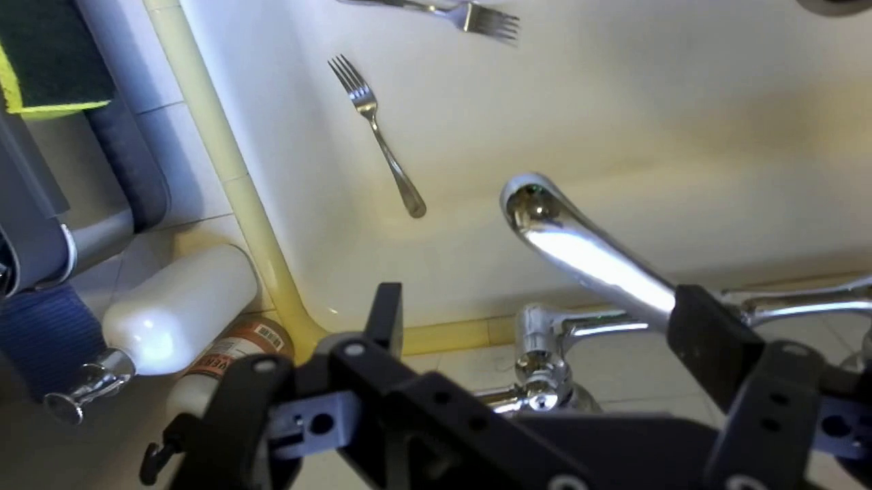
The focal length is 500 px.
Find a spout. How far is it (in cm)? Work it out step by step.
Pixel: (592, 252)
Endpoints: (570, 273), (605, 232)
Apparent size = √((605 − 570)² + (273 − 232)²) = 54 px
True size ≈ 2.4 cm
Depth = focal length × true size ÷ apparent size = 500 × 2.4 ÷ 54 = 22.2 cm
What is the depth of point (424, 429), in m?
0.085
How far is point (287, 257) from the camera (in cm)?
51.6
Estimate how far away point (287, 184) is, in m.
0.519
